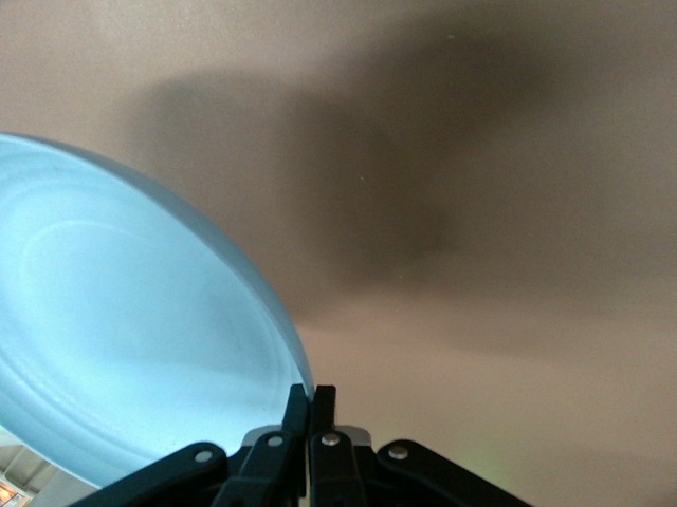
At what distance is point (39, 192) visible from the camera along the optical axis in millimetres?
154

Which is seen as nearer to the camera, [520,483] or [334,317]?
[334,317]

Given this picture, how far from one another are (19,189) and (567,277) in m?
0.26

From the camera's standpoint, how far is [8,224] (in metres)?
0.17

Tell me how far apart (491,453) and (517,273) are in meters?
0.21

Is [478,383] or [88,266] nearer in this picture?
[88,266]

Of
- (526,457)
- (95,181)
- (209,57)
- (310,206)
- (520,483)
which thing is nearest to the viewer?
(95,181)

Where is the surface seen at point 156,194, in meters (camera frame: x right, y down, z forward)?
(-0.058, -0.019, 0.129)

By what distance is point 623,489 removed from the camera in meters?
0.32

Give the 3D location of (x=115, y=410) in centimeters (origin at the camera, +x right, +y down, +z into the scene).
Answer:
(-11.8, 8.1, 21.2)

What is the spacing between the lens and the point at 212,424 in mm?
200

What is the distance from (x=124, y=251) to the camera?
163 mm

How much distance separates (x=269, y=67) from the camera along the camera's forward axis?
217 millimetres

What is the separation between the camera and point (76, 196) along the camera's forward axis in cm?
15.2

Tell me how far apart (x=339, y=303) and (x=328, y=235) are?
0.206ft

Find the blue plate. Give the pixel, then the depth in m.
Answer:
(128, 338), 0.191 m

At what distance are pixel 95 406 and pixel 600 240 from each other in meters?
0.27

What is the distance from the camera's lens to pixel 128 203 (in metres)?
0.15
